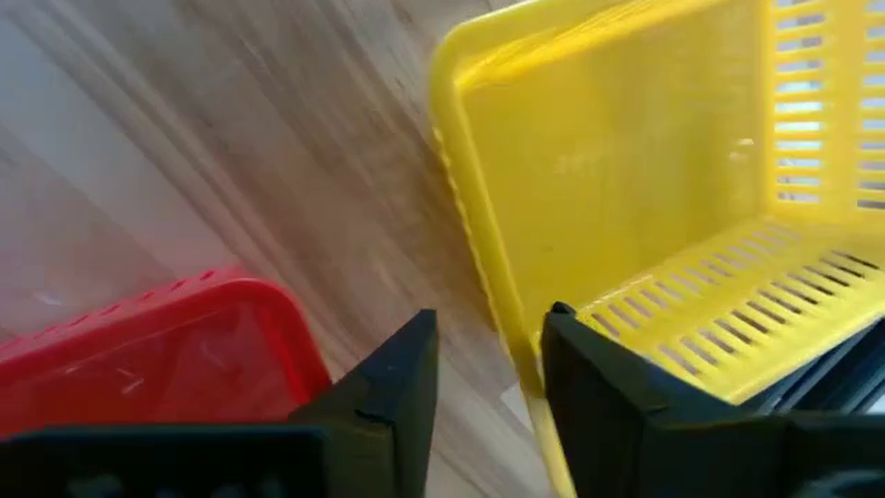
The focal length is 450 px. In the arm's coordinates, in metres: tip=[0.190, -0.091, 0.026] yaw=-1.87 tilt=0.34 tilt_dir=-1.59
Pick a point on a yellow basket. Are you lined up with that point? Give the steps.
Yellow basket: pixel (658, 130)
Going straight down, the gripper lands at: (438, 271)
Gap right in the picture ≈ 0.083 m
Gap up in the picture ≈ 0.046 m
Picture right, in the arm's axes = (cos(yaw), sin(yaw)) = (cos(-1.87), sin(-1.87)) = (-0.295, -0.956)
Picture up, in the arm's axes = (-sin(yaw), cos(yaw)) = (0.956, -0.295)
Move = gap right × picture right + gap up × picture up = 0.083 × (-0.295, -0.956) + 0.046 × (0.956, -0.295) = (0.019, -0.093) m
Goal = tip + move = (0.190, -0.091) + (0.019, -0.093) = (0.209, -0.184) m
Distance to move = √(0.019² + (-0.093)²) = 0.095 m
Lined up (within 0.02 m)? 0.095 ≥ 0.02, so no
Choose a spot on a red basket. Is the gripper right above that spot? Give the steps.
Red basket: pixel (195, 353)
Going straight down, the gripper lands at: (438, 271)
Gap right in the picture ≈ -0.074 m
Gap up in the picture ≈ -0.014 m
Picture right, in the arm's axes = (cos(yaw), sin(yaw)) = (cos(-1.87), sin(-1.87)) = (-0.295, -0.956)
Picture up, in the arm's axes = (-sin(yaw), cos(yaw)) = (0.956, -0.295)
Move = gap right × picture right + gap up × picture up = -0.074 × (-0.295, -0.956) + (-0.014) × (0.956, -0.295) = (0.008, 0.075) m
Goal = tip + move = (0.190, -0.091) + (0.008, 0.075) = (0.198, -0.016) m
Distance to move = √(0.008² + 0.075²) = 0.075 m
Lined up (within 0.02 m)? 0.075 ≥ 0.02, so no
